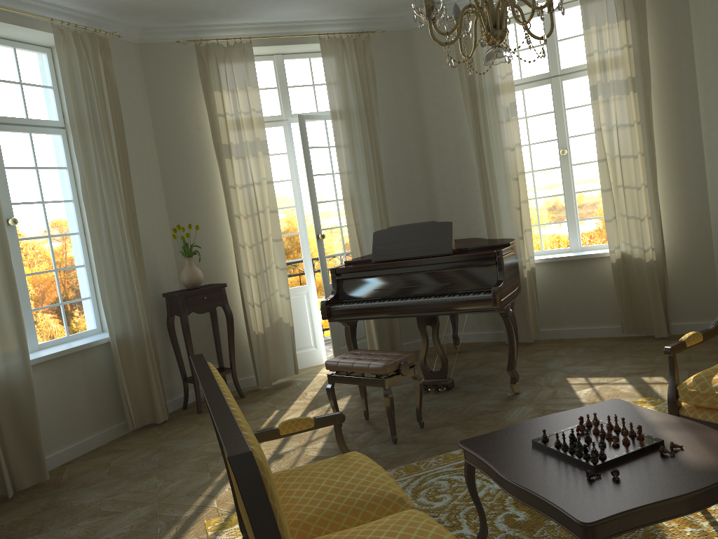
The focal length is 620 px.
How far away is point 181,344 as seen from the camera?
6073mm

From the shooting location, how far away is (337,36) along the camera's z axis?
654cm

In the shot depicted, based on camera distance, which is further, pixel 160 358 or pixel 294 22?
pixel 294 22

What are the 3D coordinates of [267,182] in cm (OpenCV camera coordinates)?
(-91, -87, 619)

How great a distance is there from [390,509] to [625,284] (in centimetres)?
470

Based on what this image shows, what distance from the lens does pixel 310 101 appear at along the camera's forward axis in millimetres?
6795

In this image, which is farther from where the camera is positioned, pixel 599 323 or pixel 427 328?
pixel 427 328

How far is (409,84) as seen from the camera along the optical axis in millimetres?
6810

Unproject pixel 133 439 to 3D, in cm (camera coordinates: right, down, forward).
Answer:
(-188, 142, 518)

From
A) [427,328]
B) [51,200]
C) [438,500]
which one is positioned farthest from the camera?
[427,328]

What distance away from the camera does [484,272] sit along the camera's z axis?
4.77 metres

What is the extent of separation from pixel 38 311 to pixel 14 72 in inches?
77.6

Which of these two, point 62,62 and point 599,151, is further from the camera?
point 599,151

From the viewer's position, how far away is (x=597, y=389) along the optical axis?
15.5 feet

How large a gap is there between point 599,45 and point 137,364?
5.10m

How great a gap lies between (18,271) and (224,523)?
2867 millimetres

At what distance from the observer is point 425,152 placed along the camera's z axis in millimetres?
6876

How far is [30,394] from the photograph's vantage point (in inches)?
171

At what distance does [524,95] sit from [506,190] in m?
1.14

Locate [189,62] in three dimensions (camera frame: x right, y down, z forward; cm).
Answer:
(-166, -203, 609)

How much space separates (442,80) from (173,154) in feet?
9.57

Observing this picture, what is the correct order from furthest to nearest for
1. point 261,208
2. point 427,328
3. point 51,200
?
1. point 427,328
2. point 261,208
3. point 51,200

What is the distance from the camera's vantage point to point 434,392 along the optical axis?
5258mm
